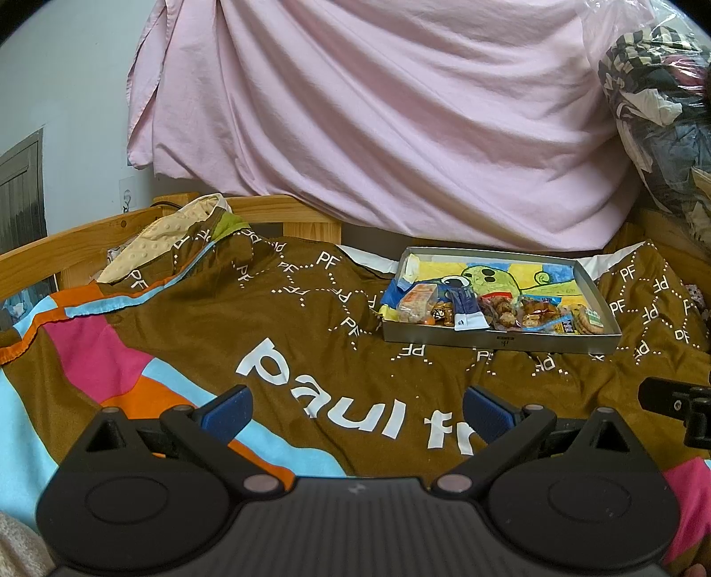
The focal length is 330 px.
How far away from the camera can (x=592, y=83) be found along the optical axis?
489 millimetres

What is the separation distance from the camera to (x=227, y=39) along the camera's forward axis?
0.49m

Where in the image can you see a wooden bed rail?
[67, 249]

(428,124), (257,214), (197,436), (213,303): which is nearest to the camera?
(197,436)

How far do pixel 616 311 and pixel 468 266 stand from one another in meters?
0.30

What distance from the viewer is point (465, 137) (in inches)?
21.93

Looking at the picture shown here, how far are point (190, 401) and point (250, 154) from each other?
559mm

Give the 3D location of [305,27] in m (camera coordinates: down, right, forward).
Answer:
(-0.571, -0.108, 0.480)

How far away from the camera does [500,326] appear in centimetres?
42.4

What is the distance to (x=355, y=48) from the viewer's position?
19.22 inches

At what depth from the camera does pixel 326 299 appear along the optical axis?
0.48m

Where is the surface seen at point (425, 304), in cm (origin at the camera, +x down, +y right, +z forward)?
(-0.5, 8.4, 41.2)

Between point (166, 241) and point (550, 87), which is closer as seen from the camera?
point (166, 241)

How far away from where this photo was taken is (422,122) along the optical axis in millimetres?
555

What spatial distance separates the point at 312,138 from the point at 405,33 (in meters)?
0.32

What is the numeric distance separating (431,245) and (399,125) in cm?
24.8

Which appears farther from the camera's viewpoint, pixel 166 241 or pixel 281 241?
pixel 281 241

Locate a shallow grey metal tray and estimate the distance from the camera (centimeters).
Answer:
(501,341), 40.6 centimeters

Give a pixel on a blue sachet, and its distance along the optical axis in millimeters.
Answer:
(464, 310), 440 millimeters

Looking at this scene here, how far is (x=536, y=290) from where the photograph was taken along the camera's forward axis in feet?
1.72
